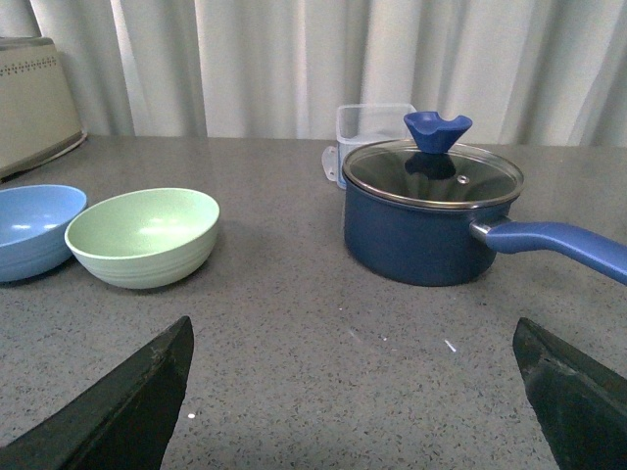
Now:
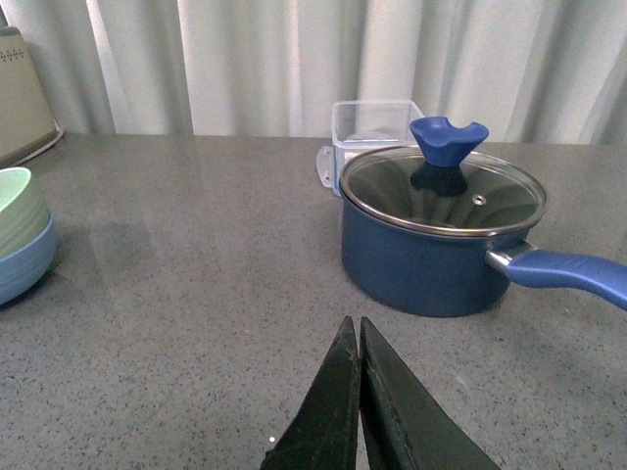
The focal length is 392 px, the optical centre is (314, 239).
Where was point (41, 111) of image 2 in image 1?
[68, 113]
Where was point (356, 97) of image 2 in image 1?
[359, 101]
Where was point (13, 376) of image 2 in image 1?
[60, 328]
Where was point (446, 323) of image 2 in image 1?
[436, 291]
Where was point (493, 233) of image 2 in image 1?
[475, 206]
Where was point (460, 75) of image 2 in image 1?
[456, 82]
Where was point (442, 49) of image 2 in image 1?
[438, 57]
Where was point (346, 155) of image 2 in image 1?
[349, 150]
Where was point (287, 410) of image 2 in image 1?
[296, 355]
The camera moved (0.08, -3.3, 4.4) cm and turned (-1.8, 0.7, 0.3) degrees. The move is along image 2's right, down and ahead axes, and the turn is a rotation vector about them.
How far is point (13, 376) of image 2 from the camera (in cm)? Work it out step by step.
In image 1: (60, 328)
Lens distortion: small
With the camera's turn undone = (60, 328) rotated by (1.8, -0.7, -0.3) degrees = (55, 317)
Disparity in y = 317 - 376 = -59 px
Pixels from centre = 317 - 239 = 78 px
Depth = (focal length * move down - pixels from centre * move ahead) / disparity = (392 * (-3.3) - 78 * 4.4) / (-59) = (-1293.6 - 343.2) / (-59) = -1636.8 / (-59) = 27.7 cm
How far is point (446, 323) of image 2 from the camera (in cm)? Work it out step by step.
In image 1: (436, 291)
Lens distortion: small
With the camera's turn undone = (436, 291) rotated by (1.8, -0.7, -0.3) degrees = (431, 278)
Disparity in y = 278 - 323 = -45 px
Pixels from centre = 278 - 239 = 39 px
Depth = (focal length * move down - pixels from centre * move ahead) / disparity = (392 * (-3.3) - 39 * 4.4) / (-45) = (-1293.6 - 171.6) / (-45) = -1465.2 / (-45) = 32.6 cm
